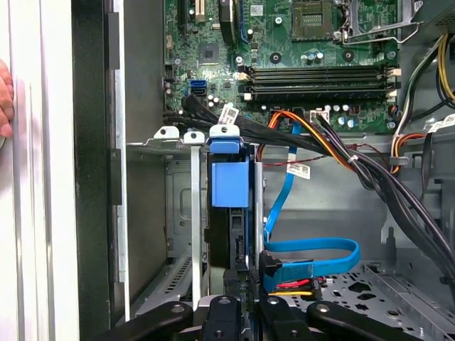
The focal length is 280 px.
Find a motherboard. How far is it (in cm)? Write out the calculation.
Location: (261, 57)
Edge pixels: (165, 66), (398, 66)
Apparent size = 398 - 165 = 233 px
Real size ~ 24.2 cm
Depth = focal length * real size / apparent size = 280 * 24.2 / 233 = 29.1 cm
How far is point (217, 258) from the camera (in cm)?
17.3
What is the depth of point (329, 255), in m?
0.323
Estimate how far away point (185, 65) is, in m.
0.309
